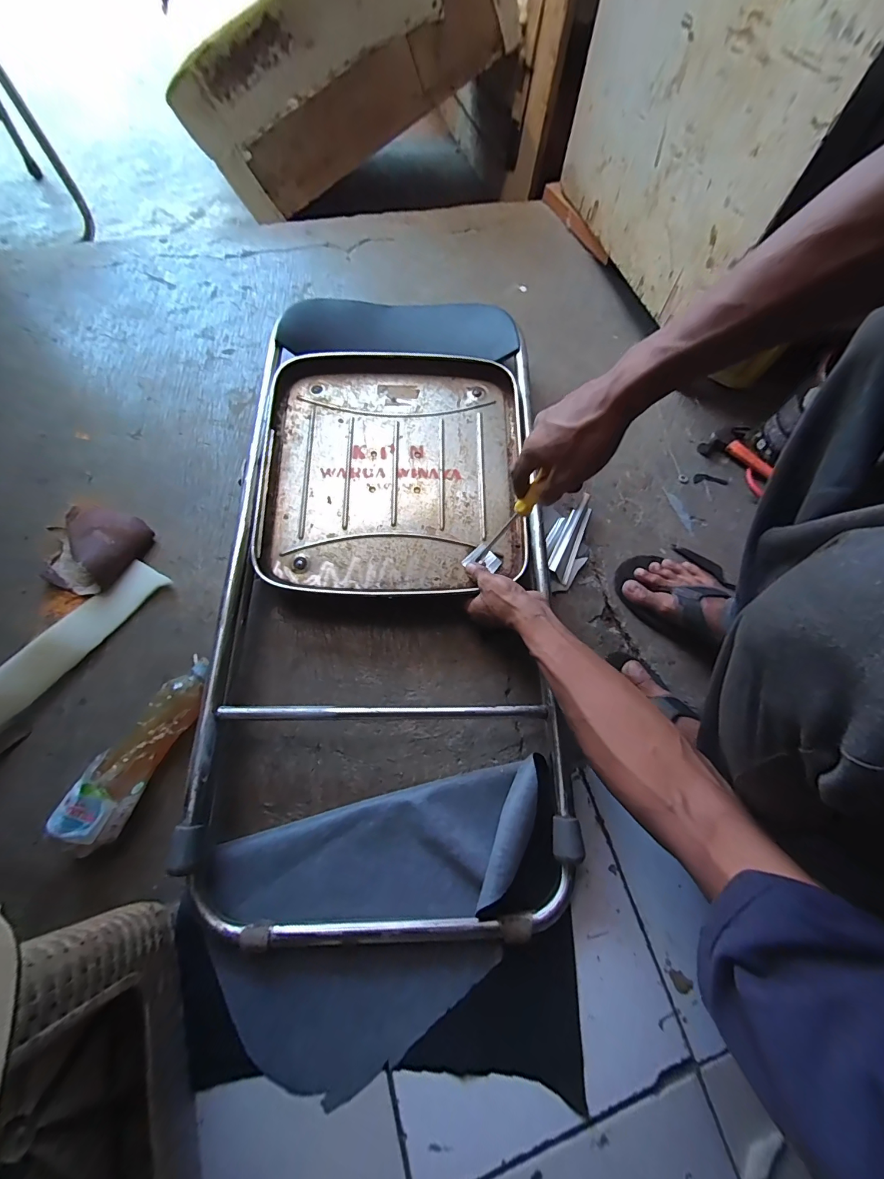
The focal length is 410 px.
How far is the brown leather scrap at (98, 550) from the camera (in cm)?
58.0
